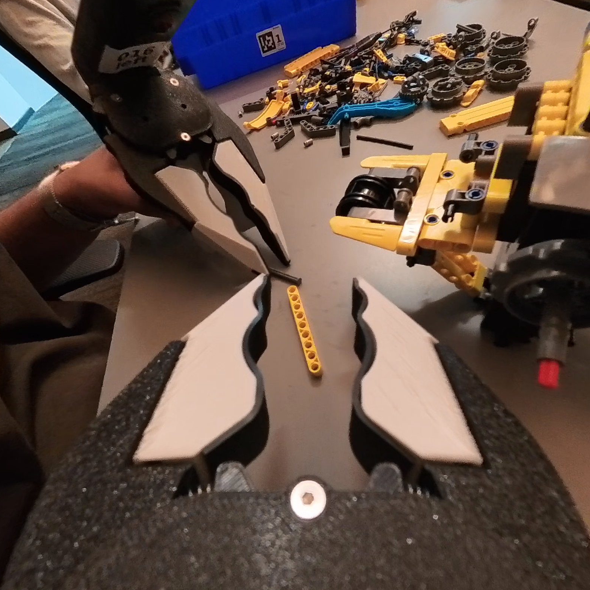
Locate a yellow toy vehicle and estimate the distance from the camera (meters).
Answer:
(519,197), 0.110 meters

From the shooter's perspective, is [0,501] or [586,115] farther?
[0,501]

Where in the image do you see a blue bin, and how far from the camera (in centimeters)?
(266, 11), 46.0 centimeters

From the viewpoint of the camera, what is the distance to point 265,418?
0.076 m

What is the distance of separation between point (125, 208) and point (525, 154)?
0.908 ft

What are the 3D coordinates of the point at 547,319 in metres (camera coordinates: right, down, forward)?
(0.079, 0.008, 0.089)

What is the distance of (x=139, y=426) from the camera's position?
0.228 feet

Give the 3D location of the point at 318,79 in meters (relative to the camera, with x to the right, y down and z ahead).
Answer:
(0.034, -0.290, 0.423)

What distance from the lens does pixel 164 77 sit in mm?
228

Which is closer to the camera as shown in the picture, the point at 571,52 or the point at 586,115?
the point at 586,115

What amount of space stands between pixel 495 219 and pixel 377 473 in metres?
0.124

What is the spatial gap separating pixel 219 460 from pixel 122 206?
10.21 inches

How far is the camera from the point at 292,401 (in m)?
0.183

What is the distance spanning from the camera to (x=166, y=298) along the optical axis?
0.267m

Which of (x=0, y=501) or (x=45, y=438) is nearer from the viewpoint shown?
(x=0, y=501)

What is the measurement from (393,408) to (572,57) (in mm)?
455

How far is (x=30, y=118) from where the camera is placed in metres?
3.721

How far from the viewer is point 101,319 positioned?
35.6cm

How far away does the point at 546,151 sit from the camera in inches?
2.79
